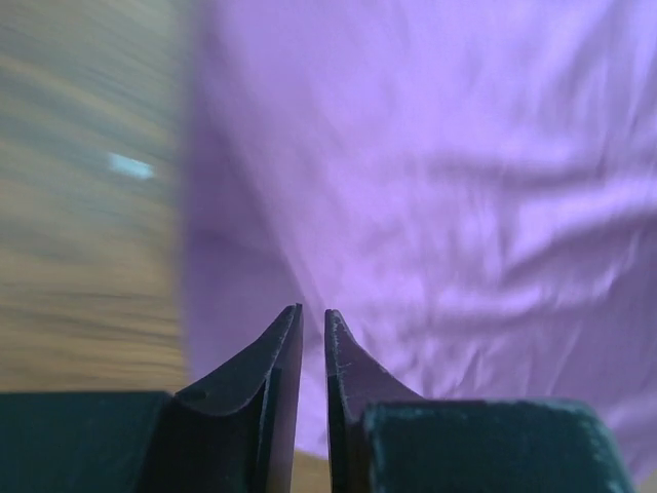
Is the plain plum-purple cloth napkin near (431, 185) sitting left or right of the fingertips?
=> Going by the photo, right.
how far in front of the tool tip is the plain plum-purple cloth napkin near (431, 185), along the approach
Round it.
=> The plain plum-purple cloth napkin near (431, 185) is 8 centimeters ahead.
